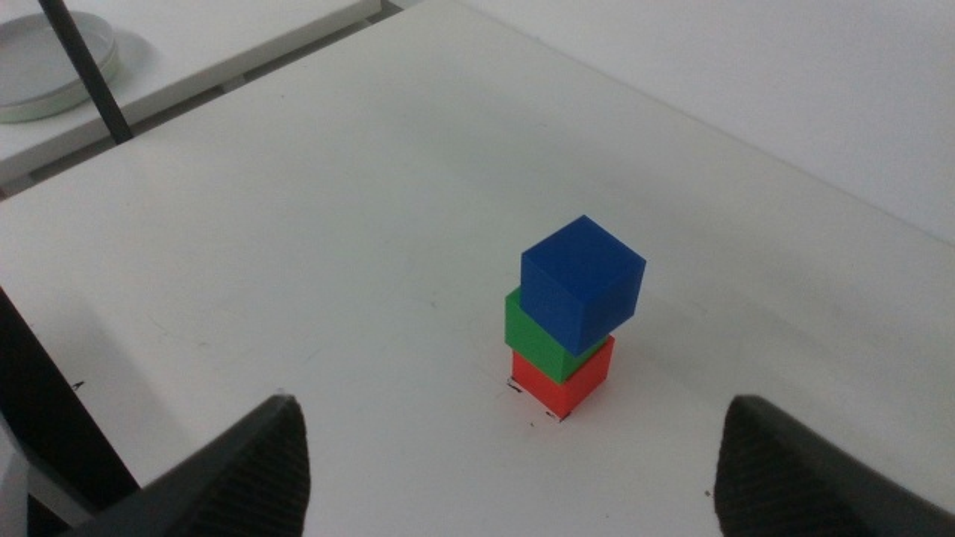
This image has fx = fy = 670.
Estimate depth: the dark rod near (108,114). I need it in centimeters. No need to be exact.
66 centimeters

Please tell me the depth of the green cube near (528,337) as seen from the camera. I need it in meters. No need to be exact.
0.44 meters

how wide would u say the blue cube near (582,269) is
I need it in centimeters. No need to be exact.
7 centimeters

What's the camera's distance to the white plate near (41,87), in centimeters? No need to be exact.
71 centimeters

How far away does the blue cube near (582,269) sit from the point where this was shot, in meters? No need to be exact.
0.38 meters

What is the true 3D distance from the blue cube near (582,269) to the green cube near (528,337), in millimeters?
76 millimeters

